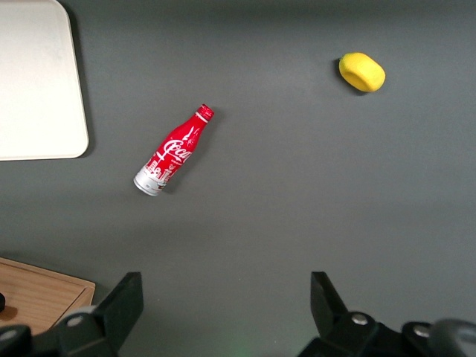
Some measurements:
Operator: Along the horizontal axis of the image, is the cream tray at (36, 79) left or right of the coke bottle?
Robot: left
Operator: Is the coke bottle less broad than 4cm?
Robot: nope
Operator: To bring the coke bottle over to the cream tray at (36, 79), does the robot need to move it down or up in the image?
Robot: up
